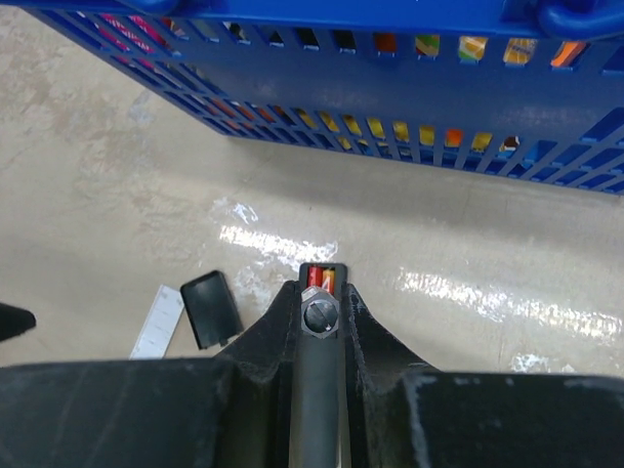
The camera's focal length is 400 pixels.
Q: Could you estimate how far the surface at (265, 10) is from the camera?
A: The depth is 14.1 centimetres.
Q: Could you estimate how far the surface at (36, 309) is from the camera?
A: The depth is 38.2 centimetres.
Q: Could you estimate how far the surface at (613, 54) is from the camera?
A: The depth is 12.8 centimetres.
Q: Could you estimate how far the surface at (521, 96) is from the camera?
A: The depth is 16.8 centimetres.
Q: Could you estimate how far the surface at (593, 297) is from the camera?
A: The depth is 26.2 centimetres.
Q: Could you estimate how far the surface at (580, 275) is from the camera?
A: The depth is 26.7 centimetres.
